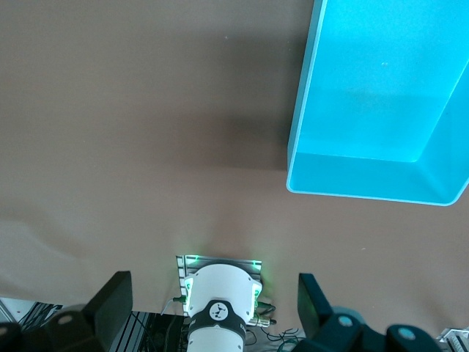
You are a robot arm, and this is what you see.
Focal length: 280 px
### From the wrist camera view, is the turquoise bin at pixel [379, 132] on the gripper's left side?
no

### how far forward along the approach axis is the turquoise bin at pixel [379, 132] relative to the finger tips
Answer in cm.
29.2 centimetres

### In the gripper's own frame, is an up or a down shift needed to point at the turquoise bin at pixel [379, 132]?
up

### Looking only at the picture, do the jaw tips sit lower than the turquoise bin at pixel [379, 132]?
yes

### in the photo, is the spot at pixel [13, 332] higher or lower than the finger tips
lower

